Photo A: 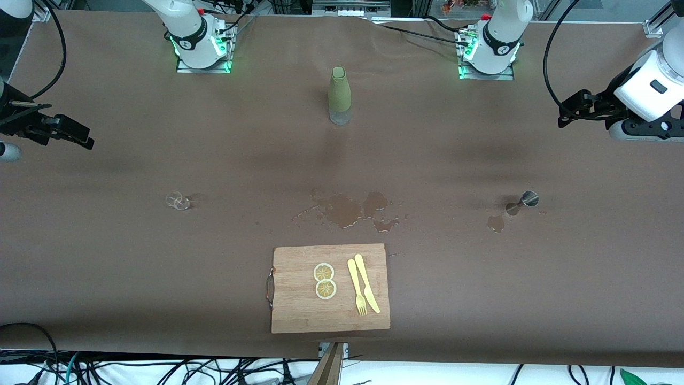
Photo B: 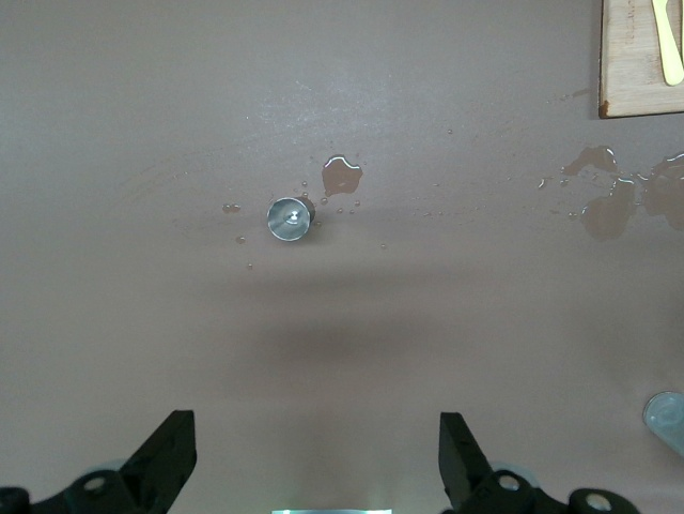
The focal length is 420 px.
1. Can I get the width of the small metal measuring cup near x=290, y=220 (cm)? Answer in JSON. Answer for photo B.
{"value_cm": 6.0}
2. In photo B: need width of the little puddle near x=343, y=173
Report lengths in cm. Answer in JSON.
{"value_cm": 5.3}
